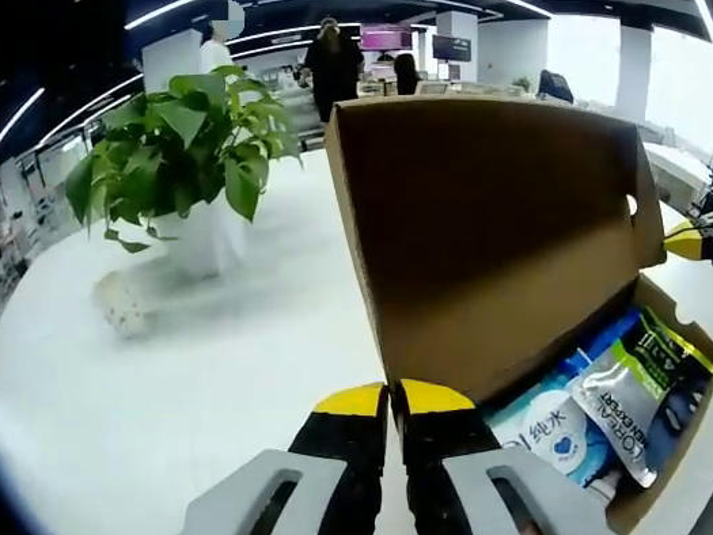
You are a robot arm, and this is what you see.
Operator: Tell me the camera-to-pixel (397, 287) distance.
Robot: Approx. 139 millimeters
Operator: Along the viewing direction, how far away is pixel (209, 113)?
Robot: Approx. 258 millimeters
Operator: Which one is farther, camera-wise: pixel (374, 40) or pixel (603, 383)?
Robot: Pixel (374, 40)
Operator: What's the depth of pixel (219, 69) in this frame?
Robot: Approx. 253 millimeters
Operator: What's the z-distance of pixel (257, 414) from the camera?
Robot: Approx. 242 millimeters
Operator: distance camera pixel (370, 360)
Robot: Approx. 282 millimeters
